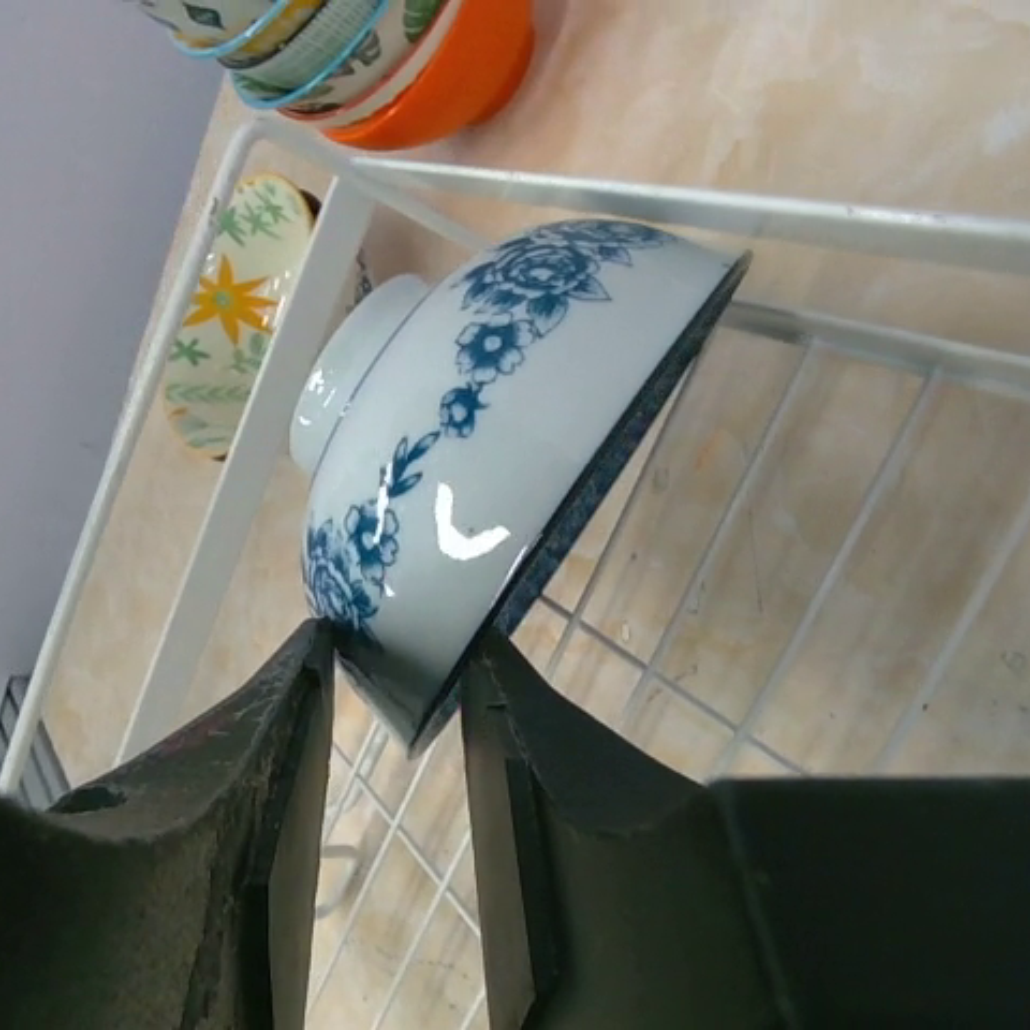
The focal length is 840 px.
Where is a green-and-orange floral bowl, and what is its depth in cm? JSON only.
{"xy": [254, 262], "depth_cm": 39.2}
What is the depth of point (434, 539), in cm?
12.9
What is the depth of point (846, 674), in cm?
20.6
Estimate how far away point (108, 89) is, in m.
0.608
